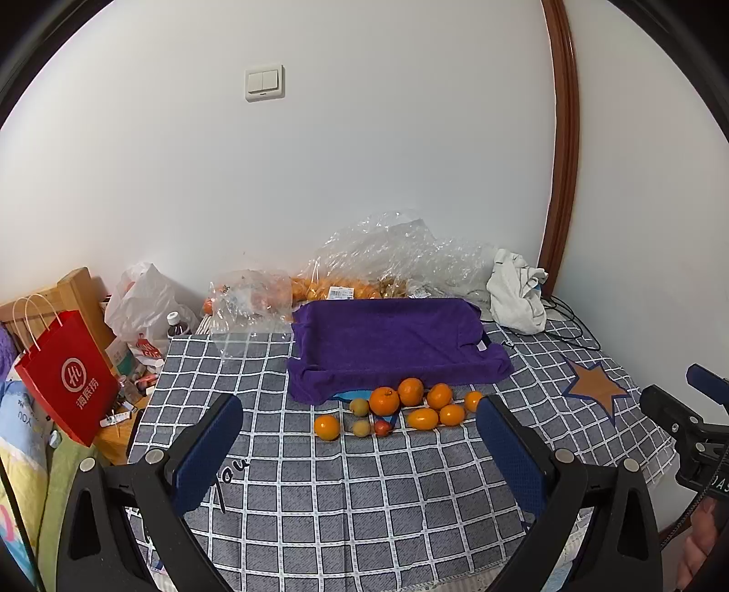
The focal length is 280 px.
Operator: Could you figure out which of the spot at pixel <284, 480> and the spot at pixel <320, 113> is farther away?
Robot: The spot at pixel <320, 113>
Operator: How far back from the lens is the spot at pixel <510, 421>?
Robot: Approximately 0.085m
Operator: Figure out whether the spot at pixel <233, 228> or the spot at pixel <200, 304> is nearer the camera.
Robot: The spot at pixel <233, 228>
Operator: Figure out whether the spot at pixel <315, 346> or the spot at pixel <538, 174> is nearer the camera.
Robot: The spot at pixel <315, 346>
